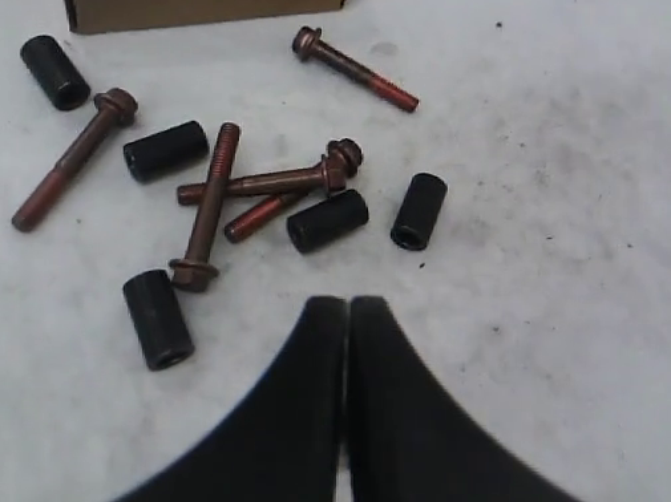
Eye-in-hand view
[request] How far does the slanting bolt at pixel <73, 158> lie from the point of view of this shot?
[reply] 280 millimetres.
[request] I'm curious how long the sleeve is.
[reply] 36 millimetres.
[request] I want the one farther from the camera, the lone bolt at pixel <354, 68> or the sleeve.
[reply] The lone bolt.
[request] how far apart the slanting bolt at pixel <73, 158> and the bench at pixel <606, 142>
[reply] 271 millimetres.
